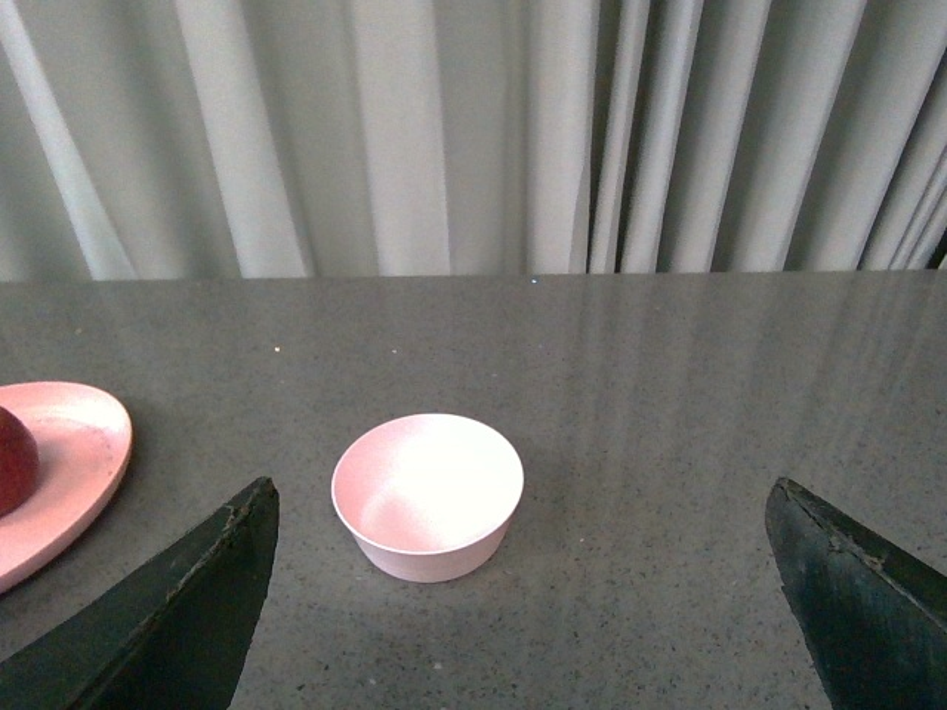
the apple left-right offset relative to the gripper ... 12.7 inches left
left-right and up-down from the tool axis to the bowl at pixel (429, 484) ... 1.6 inches left; 8.8 inches down
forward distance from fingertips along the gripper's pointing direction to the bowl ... 10.0 inches
